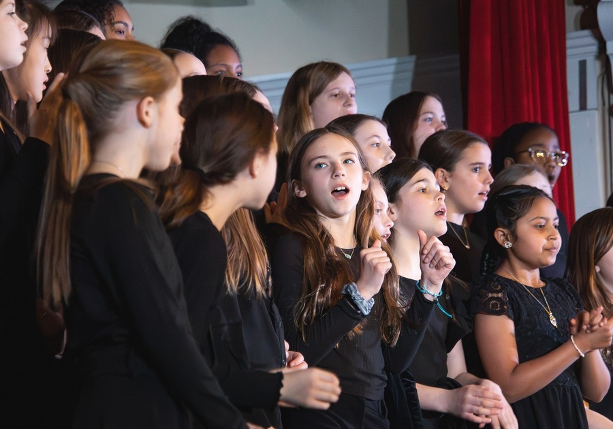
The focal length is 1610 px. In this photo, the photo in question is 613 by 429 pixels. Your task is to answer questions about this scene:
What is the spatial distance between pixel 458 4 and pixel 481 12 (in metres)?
0.40

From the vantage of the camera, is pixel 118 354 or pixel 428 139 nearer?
pixel 118 354

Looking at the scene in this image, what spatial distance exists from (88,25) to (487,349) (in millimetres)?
1815

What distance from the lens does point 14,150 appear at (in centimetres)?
377

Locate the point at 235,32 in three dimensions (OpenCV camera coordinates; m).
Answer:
(-0.43, -1.10, 9.66)

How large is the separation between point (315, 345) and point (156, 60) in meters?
1.19

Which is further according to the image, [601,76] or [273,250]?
[601,76]

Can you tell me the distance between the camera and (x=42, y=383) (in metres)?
3.43

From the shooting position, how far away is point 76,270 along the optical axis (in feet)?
9.31

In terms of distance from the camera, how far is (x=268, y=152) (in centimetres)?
341

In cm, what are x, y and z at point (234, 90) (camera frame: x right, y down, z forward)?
(-18, -31, 408)

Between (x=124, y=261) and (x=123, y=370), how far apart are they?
0.20m

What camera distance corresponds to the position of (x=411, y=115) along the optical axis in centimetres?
741

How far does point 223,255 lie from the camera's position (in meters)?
3.15

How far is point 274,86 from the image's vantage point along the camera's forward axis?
9.50 metres

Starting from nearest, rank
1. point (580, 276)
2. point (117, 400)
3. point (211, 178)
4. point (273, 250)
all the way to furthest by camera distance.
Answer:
point (117, 400) → point (211, 178) → point (273, 250) → point (580, 276)

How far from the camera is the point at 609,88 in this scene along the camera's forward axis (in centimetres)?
889

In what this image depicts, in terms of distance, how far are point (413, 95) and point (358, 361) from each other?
3288mm

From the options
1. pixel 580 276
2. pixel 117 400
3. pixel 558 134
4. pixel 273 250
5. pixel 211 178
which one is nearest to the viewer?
pixel 117 400

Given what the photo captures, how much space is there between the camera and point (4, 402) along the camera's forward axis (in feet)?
10.8

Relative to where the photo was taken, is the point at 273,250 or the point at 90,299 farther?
the point at 273,250

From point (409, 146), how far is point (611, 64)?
1.92 m

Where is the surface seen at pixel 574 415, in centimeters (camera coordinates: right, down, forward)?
(89, 67, 536)
